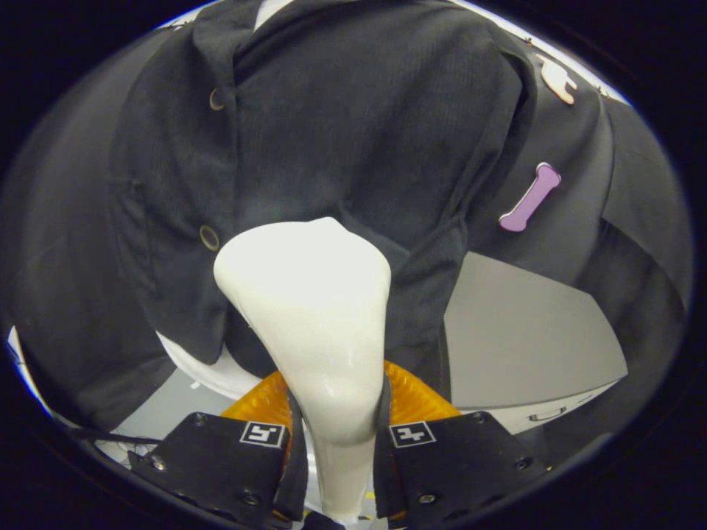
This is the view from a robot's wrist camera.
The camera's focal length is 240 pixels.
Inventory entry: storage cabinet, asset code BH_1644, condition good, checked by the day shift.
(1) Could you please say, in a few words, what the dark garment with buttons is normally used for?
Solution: Wearing over other clothes
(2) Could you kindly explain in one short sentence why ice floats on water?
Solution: Ice floats because it is less dense than liquid water.
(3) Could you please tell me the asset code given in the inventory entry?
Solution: BH_1644
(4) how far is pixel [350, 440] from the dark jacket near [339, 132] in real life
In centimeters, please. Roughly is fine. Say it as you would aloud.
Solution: eighteen centimetres
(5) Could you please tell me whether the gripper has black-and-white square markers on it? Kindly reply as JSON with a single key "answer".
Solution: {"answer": "yes"}
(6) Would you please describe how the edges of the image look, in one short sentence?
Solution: The corners are black, with the view curved as if through a fisheye lens.
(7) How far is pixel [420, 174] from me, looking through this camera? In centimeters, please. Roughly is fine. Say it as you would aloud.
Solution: thirteen centimetres
